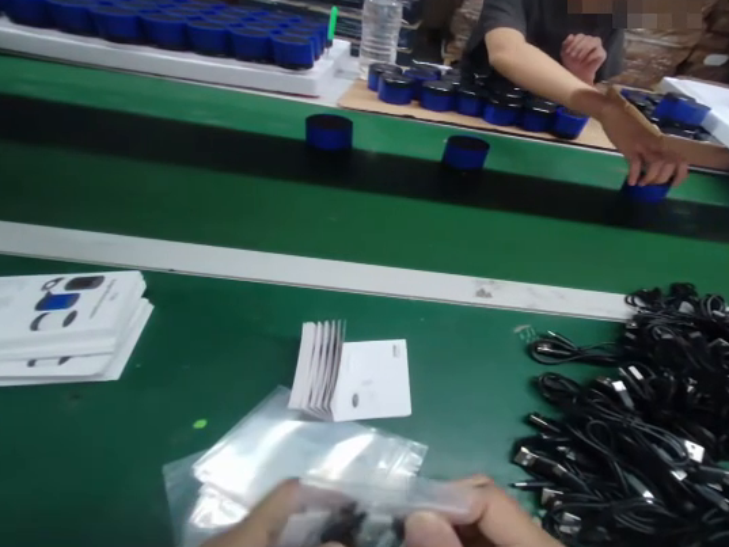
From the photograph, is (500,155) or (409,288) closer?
(409,288)

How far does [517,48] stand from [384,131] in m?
0.268

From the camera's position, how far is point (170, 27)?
2.111ft

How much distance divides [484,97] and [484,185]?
23.6 cm

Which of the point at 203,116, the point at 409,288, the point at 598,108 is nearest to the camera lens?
the point at 409,288

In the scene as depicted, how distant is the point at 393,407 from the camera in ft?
1.060

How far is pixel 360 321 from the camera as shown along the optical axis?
37.8cm

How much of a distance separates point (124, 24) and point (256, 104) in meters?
0.210

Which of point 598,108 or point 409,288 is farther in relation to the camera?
point 598,108

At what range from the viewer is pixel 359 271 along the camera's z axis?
0.415 m

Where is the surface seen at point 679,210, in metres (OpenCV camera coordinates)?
(0.516, -0.132, 0.593)

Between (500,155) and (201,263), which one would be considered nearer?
(201,263)

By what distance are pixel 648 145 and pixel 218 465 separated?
563 millimetres

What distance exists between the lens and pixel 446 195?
60.4 centimetres

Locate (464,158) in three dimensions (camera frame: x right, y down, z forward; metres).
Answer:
(0.136, -0.209, 0.552)

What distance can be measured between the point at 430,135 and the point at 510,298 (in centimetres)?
42.3

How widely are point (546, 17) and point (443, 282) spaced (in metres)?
0.755

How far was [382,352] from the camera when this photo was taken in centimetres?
35.2

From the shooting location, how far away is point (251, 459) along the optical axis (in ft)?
1.008

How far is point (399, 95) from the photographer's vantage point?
680mm

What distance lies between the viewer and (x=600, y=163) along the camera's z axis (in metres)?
0.618

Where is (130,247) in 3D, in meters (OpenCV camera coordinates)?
(-0.199, -0.036, 0.438)

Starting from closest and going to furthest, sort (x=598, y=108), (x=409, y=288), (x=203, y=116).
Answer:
1. (x=409, y=288)
2. (x=598, y=108)
3. (x=203, y=116)
